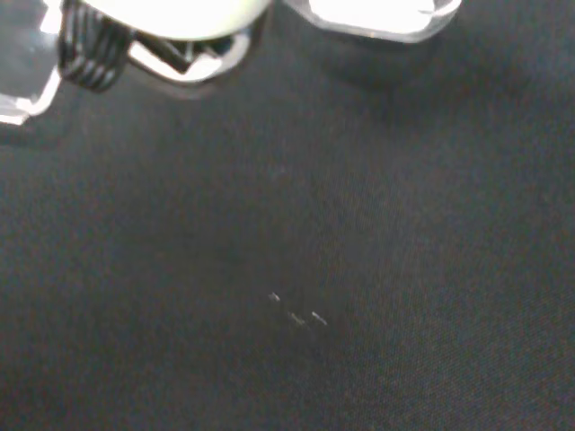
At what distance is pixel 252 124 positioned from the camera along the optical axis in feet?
0.62

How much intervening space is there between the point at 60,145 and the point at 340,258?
0.338 ft

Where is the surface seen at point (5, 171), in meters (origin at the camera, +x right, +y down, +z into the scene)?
(-0.096, -0.015, 0.187)

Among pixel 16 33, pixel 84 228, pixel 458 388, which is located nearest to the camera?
pixel 458 388

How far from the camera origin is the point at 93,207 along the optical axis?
0.592ft

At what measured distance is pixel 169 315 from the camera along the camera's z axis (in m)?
0.17

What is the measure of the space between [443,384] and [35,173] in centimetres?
14.6

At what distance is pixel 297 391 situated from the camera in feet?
0.52

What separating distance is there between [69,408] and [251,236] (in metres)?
0.07

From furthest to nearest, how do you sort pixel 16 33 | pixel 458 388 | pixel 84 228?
pixel 16 33 > pixel 84 228 > pixel 458 388

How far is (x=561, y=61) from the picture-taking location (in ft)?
0.63

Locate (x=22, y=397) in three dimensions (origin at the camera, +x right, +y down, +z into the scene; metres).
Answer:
(-0.077, 0.052, 0.160)

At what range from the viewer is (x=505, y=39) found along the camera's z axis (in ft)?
0.65

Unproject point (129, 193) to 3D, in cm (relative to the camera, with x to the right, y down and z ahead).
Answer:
(-5.3, -0.8, 18.2)

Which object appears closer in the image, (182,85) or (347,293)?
(347,293)

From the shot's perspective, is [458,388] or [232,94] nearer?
[458,388]

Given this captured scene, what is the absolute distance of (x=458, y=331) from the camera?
0.16 m

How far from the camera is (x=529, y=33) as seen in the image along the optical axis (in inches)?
7.78

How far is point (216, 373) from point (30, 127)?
10.8cm

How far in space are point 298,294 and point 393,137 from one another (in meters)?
0.06

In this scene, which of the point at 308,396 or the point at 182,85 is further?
the point at 182,85

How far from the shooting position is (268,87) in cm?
19.4
